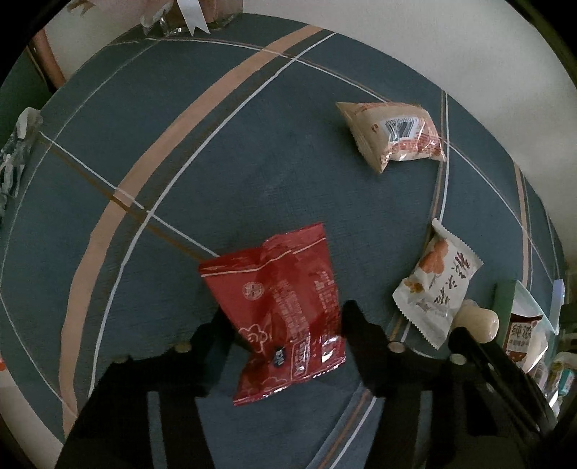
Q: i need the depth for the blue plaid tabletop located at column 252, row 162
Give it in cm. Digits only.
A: 14.8
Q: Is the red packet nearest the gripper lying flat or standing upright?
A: The red packet is lying flat on the surface.
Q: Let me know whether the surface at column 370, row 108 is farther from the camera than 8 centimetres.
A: yes
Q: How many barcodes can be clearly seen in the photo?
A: One barcode can be clearly seen.
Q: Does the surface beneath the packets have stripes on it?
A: Yes, it does.
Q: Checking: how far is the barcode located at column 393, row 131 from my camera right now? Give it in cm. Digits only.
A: 13.0
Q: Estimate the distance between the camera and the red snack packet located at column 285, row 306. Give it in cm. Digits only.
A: 9.1
